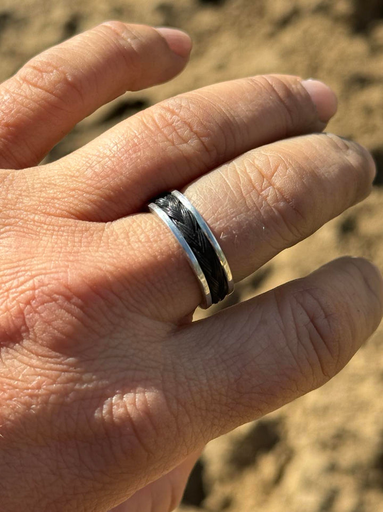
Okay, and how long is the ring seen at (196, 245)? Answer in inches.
around 0.8 in
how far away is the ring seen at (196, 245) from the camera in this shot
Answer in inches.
around 6.5 in
